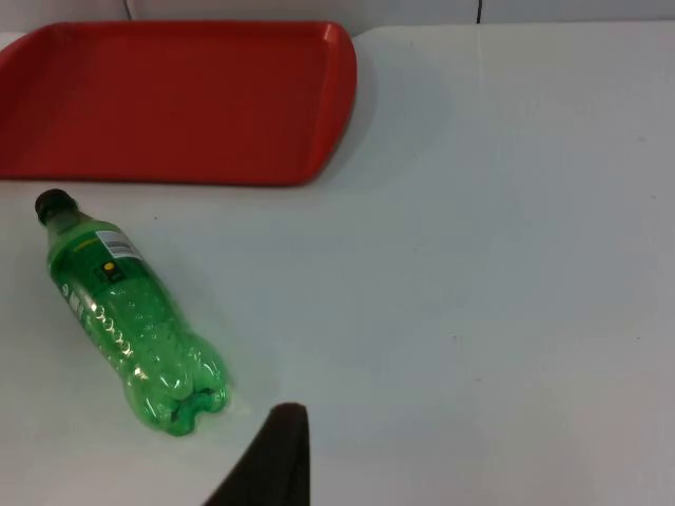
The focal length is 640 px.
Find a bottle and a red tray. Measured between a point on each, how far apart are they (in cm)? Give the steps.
Bottle: pixel (172, 373), depth ≈ 40.2 cm
Red tray: pixel (214, 102), depth ≈ 65.3 cm
Difference in the image plane ≈ 23.6 cm
Depth difference = 65.3 − 40.2 = 25.1 cm
Straight-line distance = √(difference in the image plane² + depth difference²) = √(23.6² + 25.1²) = 34.5 cm
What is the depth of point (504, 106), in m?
0.626
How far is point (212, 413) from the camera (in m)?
0.431
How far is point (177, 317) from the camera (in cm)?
43.9
